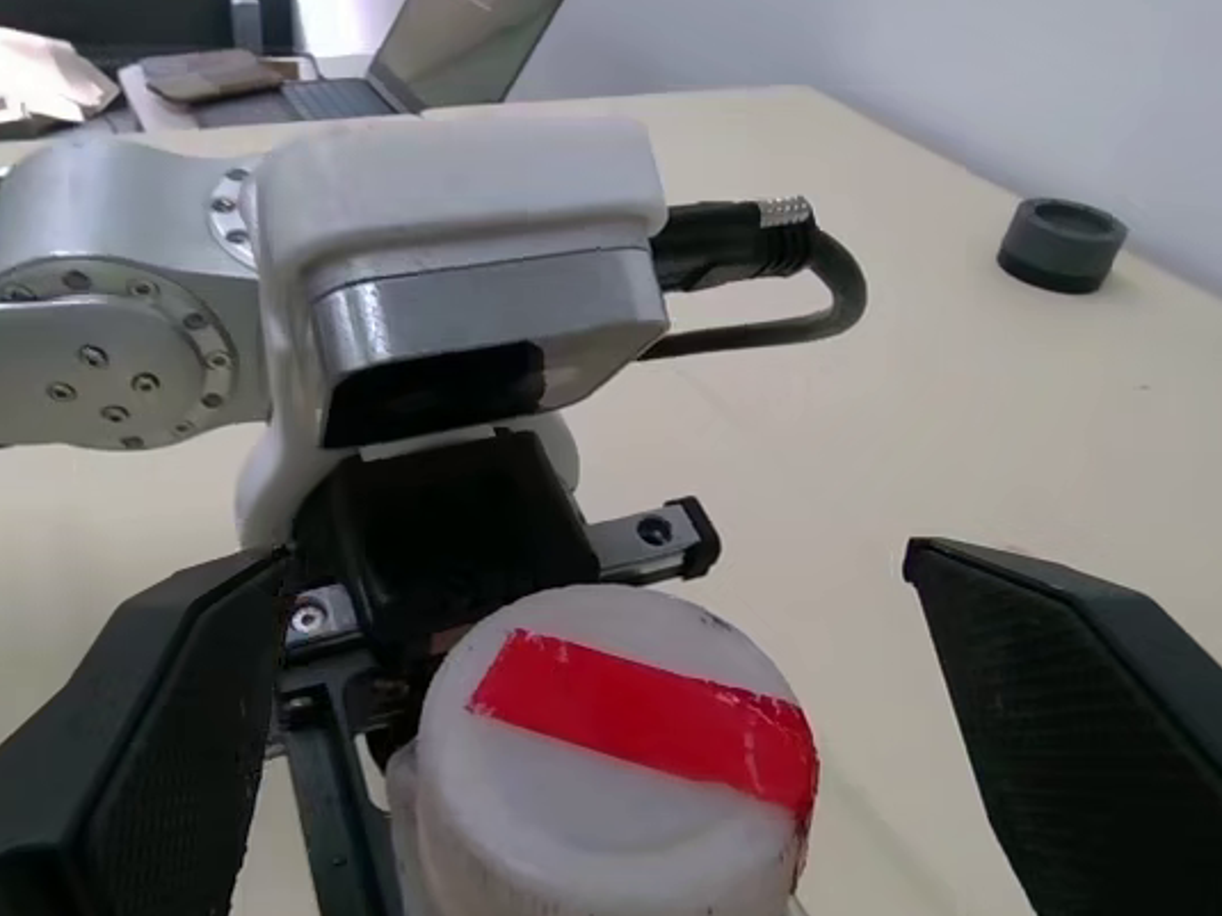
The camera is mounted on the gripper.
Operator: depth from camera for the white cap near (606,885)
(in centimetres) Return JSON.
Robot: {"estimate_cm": 7.7}
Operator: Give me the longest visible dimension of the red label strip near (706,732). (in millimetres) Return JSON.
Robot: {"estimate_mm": 33}
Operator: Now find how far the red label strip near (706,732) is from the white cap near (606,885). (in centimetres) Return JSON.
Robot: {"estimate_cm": 1.7}
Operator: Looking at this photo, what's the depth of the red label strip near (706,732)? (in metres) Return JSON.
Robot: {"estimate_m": 0.086}
